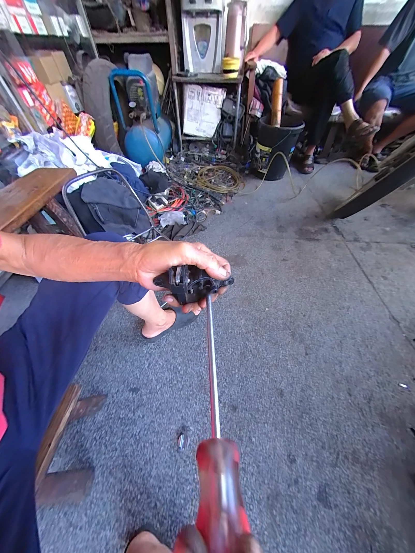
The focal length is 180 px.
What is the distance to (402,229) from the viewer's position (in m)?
1.022

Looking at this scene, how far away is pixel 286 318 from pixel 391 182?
0.728 m

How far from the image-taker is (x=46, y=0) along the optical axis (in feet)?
2.739

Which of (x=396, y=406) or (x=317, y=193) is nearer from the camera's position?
(x=396, y=406)

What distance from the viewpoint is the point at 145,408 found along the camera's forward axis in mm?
535

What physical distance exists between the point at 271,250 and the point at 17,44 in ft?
4.568

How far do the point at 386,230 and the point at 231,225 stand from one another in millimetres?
892

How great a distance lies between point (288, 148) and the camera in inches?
46.27

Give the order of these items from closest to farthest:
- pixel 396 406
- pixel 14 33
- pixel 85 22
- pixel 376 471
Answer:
1. pixel 376 471
2. pixel 396 406
3. pixel 14 33
4. pixel 85 22

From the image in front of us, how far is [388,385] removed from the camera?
56.6 centimetres

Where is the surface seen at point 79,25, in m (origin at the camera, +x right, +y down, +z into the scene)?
(-0.737, -1.440, 1.018)

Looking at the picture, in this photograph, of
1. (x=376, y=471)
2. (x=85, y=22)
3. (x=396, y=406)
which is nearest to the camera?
(x=376, y=471)

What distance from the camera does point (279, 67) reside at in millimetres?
1307

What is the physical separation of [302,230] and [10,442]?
1.265m

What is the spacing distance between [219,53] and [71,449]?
2.098 meters

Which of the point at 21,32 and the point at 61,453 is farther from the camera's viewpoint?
the point at 21,32

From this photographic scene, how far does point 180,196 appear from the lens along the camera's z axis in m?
1.084

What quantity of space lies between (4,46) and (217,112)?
116.9 cm

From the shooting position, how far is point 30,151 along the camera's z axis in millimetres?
765

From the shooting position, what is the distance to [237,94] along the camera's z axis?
1.277m

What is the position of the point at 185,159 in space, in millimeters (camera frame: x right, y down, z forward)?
(-185, -984, 1486)

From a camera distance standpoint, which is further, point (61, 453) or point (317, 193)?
point (317, 193)

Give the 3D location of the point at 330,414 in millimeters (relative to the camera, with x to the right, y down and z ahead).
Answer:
(362, 407, 522)
